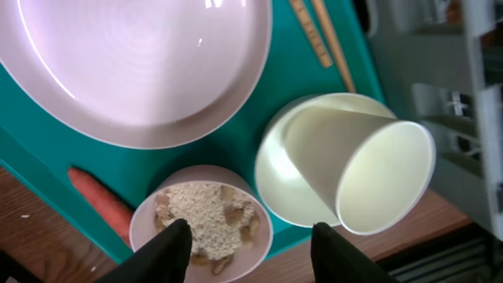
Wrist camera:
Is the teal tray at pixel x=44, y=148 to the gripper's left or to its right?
left
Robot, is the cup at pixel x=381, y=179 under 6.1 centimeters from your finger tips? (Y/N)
N
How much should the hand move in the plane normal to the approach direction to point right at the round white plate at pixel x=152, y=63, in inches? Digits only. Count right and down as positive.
(-3.0, -1.6)
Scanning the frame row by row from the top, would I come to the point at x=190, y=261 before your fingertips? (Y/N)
N
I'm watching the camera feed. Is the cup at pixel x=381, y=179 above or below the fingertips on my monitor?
above
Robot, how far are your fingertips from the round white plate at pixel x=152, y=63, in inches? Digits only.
6.3
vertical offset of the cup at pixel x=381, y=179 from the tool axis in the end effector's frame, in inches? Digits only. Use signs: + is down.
1.1
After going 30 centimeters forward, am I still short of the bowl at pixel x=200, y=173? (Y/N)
N
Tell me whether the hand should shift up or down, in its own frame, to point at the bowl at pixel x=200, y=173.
down
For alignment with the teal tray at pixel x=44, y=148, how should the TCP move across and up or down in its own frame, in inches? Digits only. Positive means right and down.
(-7.1, 1.2)
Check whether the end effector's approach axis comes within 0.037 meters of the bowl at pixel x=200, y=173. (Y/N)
N
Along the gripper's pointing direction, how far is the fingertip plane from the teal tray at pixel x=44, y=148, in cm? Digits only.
12.5
